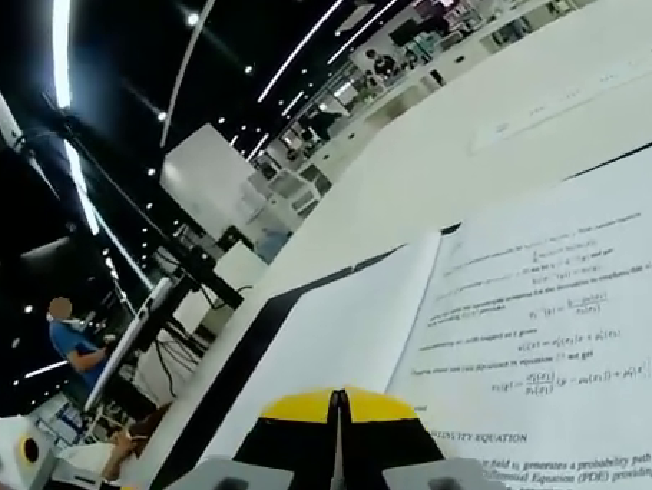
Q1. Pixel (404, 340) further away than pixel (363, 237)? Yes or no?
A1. No

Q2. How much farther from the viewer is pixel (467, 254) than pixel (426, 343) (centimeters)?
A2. 2.3cm

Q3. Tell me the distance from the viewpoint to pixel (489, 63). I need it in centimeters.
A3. 56.0cm

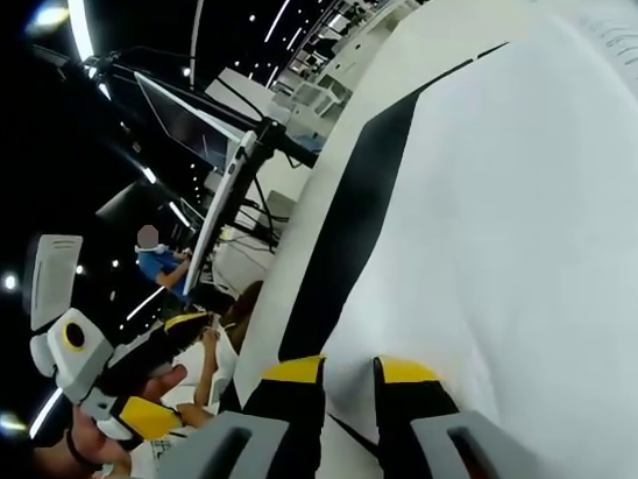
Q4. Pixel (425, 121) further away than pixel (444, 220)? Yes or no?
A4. Yes

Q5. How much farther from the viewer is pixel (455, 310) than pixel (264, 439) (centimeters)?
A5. 4.5cm

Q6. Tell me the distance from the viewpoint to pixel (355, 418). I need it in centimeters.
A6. 11.0cm

